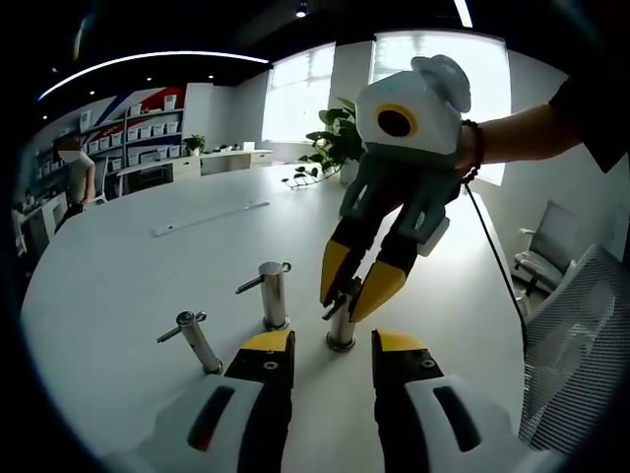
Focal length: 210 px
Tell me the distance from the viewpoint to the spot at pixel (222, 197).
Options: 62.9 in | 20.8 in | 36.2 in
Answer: 20.8 in
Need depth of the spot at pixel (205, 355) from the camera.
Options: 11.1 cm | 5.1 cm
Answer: 11.1 cm
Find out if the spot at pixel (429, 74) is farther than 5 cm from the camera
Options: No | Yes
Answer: Yes
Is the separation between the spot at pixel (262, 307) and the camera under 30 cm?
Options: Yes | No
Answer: Yes
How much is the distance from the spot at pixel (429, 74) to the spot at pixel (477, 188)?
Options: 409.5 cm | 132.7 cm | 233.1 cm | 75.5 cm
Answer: 233.1 cm
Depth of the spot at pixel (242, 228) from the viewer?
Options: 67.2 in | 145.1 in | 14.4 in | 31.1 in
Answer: 14.4 in
